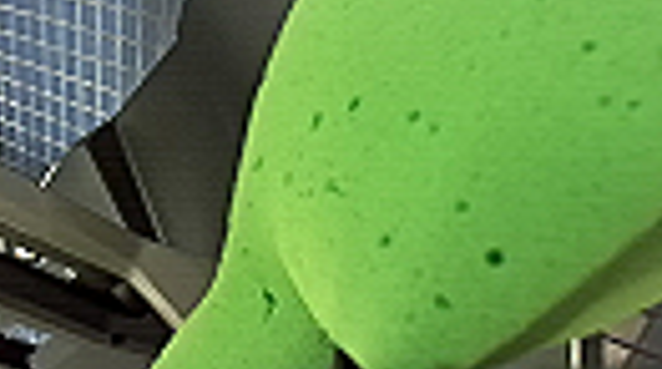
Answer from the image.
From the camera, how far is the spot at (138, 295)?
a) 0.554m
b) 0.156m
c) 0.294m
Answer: c
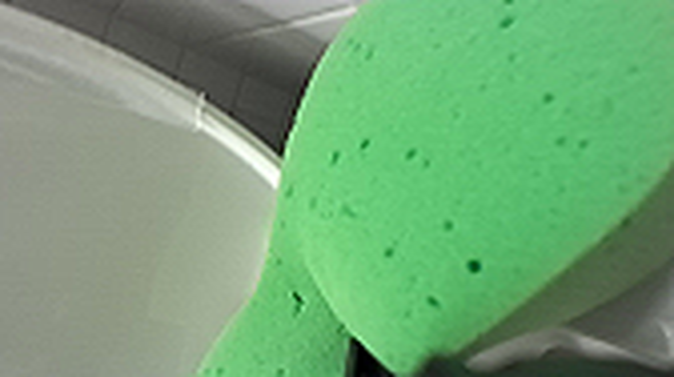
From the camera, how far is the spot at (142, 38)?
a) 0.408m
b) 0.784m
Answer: a
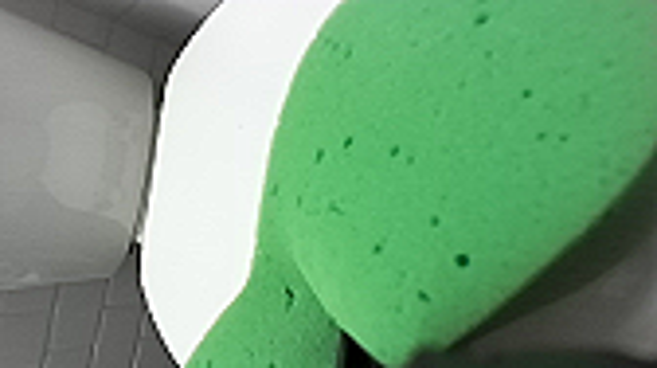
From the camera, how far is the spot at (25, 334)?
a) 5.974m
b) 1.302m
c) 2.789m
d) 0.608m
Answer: d
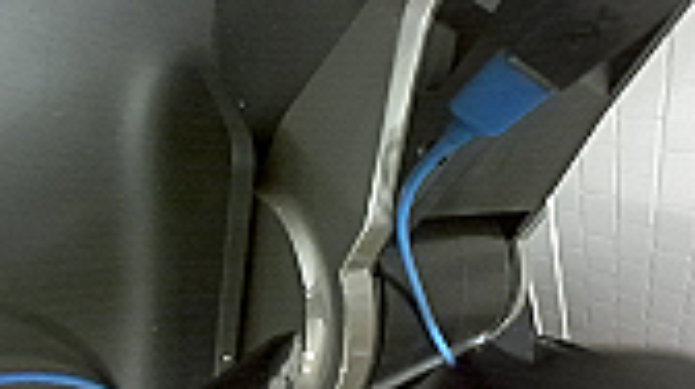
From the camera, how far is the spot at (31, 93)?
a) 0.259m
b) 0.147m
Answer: b
